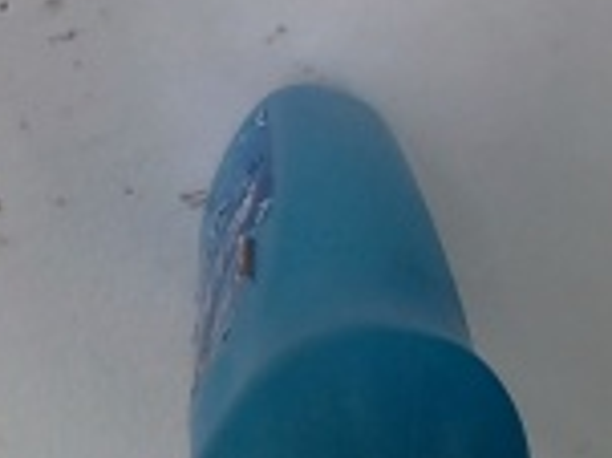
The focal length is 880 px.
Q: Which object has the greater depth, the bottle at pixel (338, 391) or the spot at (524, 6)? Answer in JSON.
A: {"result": "spot at (524, 6)"}
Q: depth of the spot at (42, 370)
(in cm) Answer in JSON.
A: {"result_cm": 30.7}
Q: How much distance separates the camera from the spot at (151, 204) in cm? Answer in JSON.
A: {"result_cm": 28.9}
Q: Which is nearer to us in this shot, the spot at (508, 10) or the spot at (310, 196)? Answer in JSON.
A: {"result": "spot at (310, 196)"}
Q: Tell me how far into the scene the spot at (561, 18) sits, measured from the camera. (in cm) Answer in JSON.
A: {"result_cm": 27.4}
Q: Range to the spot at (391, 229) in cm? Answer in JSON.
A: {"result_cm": 17.9}
